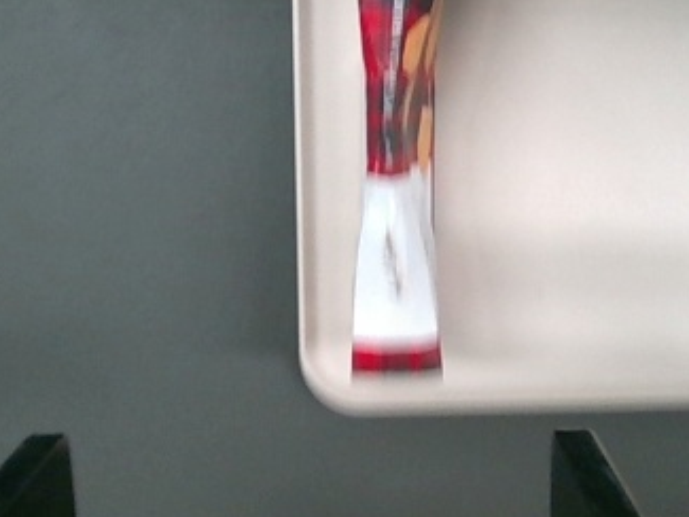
The spot at column 26, row 79 and the box seen at column 397, row 134: which is further from the camera?
The spot at column 26, row 79.
Range to the spot at column 427, row 56?
34.8 cm.
I need the actual distance from the box seen at column 397, row 134 to the spot at column 645, row 407, not the on-screen one.
24.4 cm.
Could you work out the distance between the spot at column 26, row 79 and the spot at column 531, row 501?
37.2 cm.
Estimate depth: the spot at column 645, row 407.
47.7 cm.
What's the difference between how far the spot at column 531, row 501 is and how far the spot at column 425, row 132 is from the camera?
13.2 cm.
Would the spot at column 486, row 87 be more than 27 cm from the camera in this shot?
Yes.
